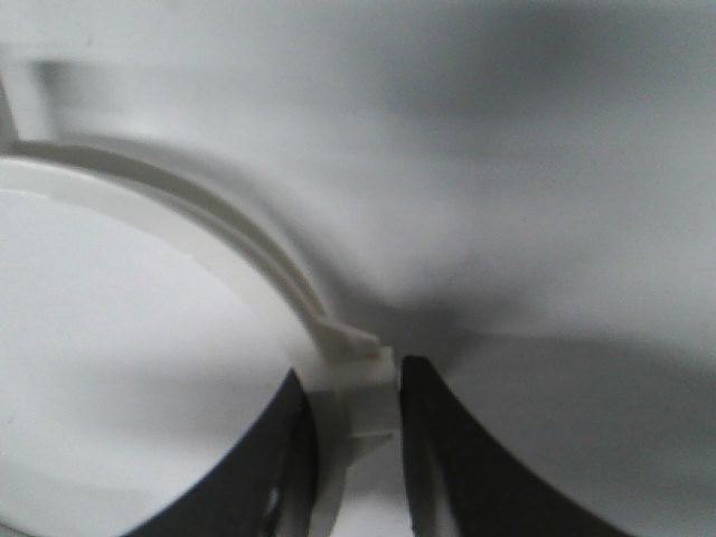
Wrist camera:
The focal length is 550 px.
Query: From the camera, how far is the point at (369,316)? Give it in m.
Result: Maybe 0.125m.
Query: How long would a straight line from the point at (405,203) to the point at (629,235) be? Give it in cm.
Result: Roughly 4.7cm.
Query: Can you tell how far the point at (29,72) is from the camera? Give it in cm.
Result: Its depth is about 11.3cm.
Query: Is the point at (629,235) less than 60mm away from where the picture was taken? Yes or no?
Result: No
